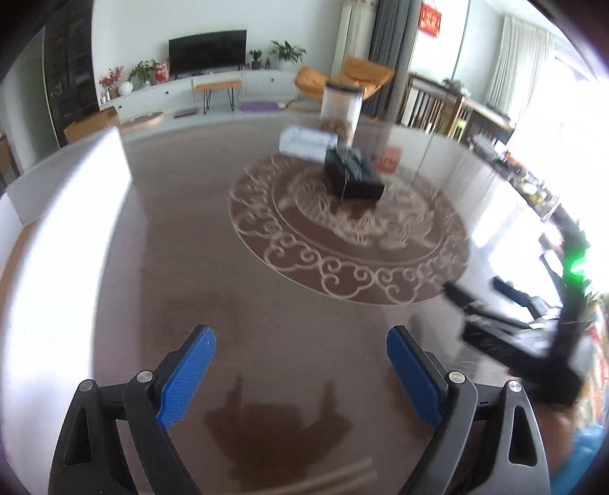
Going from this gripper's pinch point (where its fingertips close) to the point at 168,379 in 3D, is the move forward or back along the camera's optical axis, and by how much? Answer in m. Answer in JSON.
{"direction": "back", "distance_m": 0.064}

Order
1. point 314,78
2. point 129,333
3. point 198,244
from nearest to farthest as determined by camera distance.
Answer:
point 129,333 → point 198,244 → point 314,78

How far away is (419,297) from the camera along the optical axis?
20.8 centimetres

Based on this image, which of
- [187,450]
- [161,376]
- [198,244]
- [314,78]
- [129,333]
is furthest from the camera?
[314,78]

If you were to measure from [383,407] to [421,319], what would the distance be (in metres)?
0.091

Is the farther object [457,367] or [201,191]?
[201,191]

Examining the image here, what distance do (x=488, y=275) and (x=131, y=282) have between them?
1.379 ft

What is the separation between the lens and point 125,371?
0.451 ft

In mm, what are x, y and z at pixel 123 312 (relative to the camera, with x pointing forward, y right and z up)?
(168, -159, -44)

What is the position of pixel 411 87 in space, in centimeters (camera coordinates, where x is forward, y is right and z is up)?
(167.3, 115.3, 179.9)

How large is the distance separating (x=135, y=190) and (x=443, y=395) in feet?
1.288

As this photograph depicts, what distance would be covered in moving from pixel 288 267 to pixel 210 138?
336 millimetres

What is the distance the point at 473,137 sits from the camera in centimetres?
74.6

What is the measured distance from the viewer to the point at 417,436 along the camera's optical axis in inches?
5.06

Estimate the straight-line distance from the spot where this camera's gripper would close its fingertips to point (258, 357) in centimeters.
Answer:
5.6

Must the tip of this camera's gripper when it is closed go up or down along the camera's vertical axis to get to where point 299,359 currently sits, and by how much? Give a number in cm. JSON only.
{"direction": "down", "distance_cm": 3.7}

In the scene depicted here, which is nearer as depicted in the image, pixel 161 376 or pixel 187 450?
pixel 161 376

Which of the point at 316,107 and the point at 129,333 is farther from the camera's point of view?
the point at 316,107

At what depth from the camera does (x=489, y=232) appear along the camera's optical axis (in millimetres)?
298

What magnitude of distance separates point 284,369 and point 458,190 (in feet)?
1.462

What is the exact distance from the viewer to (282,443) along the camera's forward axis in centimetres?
12.6

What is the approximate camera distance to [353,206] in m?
0.282

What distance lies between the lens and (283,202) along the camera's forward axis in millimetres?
273

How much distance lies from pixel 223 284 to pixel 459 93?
7.629 feet

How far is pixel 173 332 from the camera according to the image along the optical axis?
166 millimetres

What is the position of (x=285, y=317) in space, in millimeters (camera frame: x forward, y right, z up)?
(186, -10, -43)

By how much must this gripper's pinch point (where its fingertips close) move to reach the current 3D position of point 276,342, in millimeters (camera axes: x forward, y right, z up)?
(42, -17, -25)
